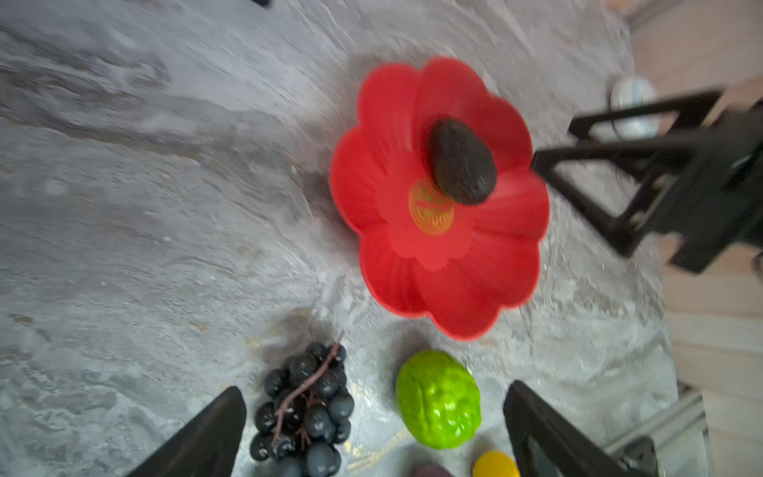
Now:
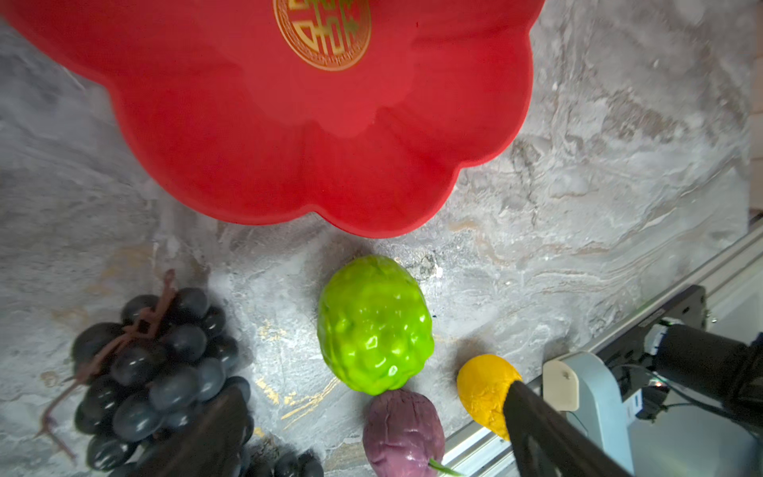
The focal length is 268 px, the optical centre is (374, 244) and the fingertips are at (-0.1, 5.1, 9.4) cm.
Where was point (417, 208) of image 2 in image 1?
[475, 326]
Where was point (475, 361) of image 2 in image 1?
[489, 456]
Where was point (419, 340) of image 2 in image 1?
[475, 413]
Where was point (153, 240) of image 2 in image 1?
[314, 306]
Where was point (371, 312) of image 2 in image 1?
[453, 385]
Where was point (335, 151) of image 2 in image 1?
[425, 277]
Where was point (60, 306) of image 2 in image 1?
[251, 335]
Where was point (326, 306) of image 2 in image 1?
[414, 377]
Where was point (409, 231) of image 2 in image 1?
[471, 338]
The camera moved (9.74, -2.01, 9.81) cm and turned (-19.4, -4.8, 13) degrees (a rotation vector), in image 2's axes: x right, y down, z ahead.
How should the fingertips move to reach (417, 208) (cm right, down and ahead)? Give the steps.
In image 1: (475, 326)
Lens distortion: small
With the camera's turn undone = (475, 326) rotated by (19.4, 4.8, -13) degrees = (504, 208)
Shift in x = 504 - 417 = 87 px
Pixels from centre = 504 - 374 = 130 px
Depth = (focal length * move right - pixels from centre * move ahead) / shift = (268 * 9.74 - 130 * 9.81) / 87 = (2610.32 - 1275.3) / 87 = 1335.02 / 87 = 15.3 cm
Right of the camera ≈ 2.5 cm
Down from the camera ≈ -1.9 cm
From the fingertips = (right, down, depth) - fingertips = (2.5, -1.9, 15.3) - (-0.1, 5.1, 9.4) = (2.6, -7.0, 5.9) cm
Between the fingers? no
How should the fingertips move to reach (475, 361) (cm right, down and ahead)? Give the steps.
In image 1: (489, 456)
Lens distortion: small
With the camera's turn undone = (489, 456) rotated by (19.4, 4.8, -13) degrees = (526, 314)
Shift in x = 526 - 475 = 51 px
Pixels from centre = 526 - 374 = 152 px
Depth = (focal length * move right - pixels from centre * move ahead) / shift = (268 * 9.74 - 152 * 9.81) / 51 = (2610.32 - 1491.12) / 51 = 1119.2 / 51 = 21.9 cm
Right of the camera ≈ 8.4 cm
Down from the camera ≈ 9.0 cm
From the fingertips = (right, down, depth) - fingertips = (8.4, 9.0, 21.9) - (-0.1, 5.1, 9.4) = (8.5, 3.9, 12.5) cm
Between the fingers? no
